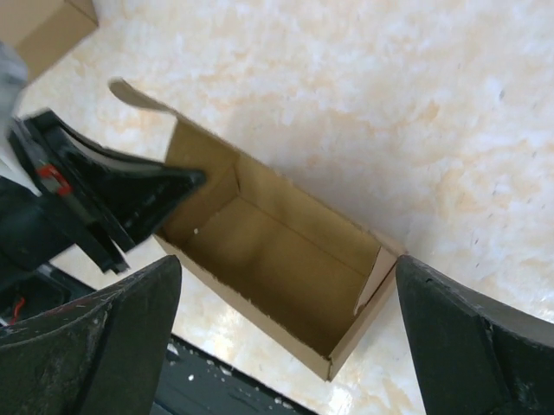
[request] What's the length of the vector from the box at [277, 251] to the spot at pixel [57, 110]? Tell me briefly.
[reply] I get 15.5 inches.
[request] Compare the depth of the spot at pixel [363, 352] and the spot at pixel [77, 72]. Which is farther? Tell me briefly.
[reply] The spot at pixel [77, 72] is further away.
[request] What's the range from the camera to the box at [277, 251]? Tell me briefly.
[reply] About 13.7 inches.
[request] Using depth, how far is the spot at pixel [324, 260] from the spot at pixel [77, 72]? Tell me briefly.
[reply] Just about 17.3 inches.
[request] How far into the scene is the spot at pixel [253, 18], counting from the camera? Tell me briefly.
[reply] The spot at pixel [253, 18] sits about 16.4 inches away.
